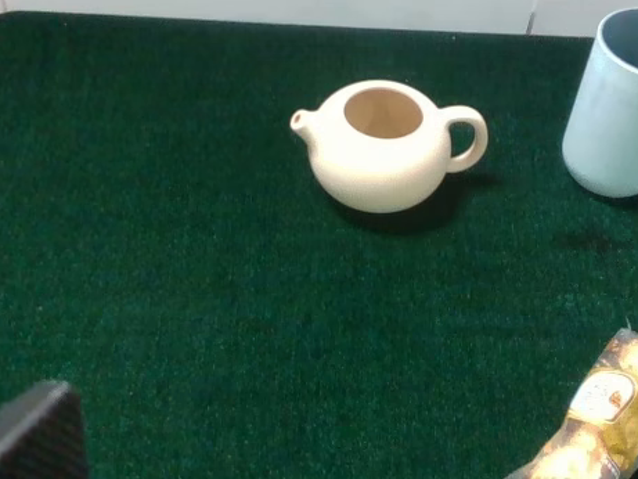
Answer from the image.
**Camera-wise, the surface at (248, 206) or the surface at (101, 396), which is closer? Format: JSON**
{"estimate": "surface at (101, 396)"}

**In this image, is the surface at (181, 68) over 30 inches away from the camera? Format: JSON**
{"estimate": false}

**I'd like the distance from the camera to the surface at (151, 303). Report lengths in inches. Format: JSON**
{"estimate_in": 17.8}

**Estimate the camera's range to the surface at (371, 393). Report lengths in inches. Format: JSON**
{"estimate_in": 16.7}

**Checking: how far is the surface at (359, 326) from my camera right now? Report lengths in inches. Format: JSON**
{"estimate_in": 17.7}

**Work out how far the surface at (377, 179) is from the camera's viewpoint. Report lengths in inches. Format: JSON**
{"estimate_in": 18.5}

